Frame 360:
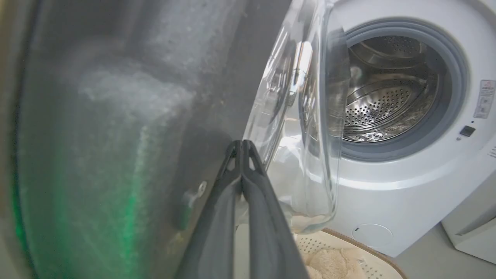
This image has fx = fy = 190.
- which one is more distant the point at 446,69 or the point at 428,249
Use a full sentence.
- Of the point at 446,69 and the point at 428,249, the one sitting further away is the point at 428,249.
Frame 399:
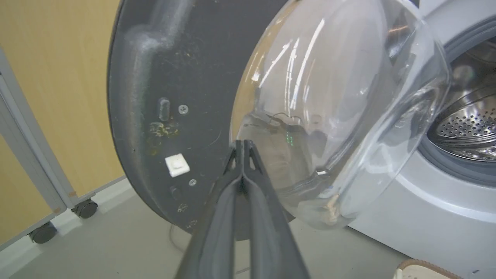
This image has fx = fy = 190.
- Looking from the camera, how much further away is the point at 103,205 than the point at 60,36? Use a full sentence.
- The difference in camera distance, the point at 103,205 minus the point at 60,36, is 23.9 centimetres.
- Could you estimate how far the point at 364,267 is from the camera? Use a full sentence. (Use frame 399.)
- By my estimate, the point at 364,267 is 52.1 centimetres from the camera.
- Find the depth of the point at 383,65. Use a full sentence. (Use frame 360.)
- The camera is separated from the point at 383,65 by 67.3 centimetres.
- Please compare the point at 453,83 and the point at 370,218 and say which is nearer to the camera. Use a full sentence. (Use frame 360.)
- Of the point at 453,83 and the point at 370,218, the lower depth value goes to the point at 453,83.
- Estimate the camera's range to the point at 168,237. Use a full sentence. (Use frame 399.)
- The photo places the point at 168,237 at a depth of 59.5 centimetres.
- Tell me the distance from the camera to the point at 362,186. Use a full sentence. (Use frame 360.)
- Along the camera's viewing axis, the point at 362,186 is 52.4 centimetres out.
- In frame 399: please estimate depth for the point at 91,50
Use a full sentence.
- The camera is separated from the point at 91,50 by 53.4 centimetres.
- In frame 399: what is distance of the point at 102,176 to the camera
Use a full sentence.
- The point at 102,176 is at a depth of 69.4 centimetres.
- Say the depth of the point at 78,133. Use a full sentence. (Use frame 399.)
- From where the picture was taken, the point at 78,133 is about 58.5 centimetres away.
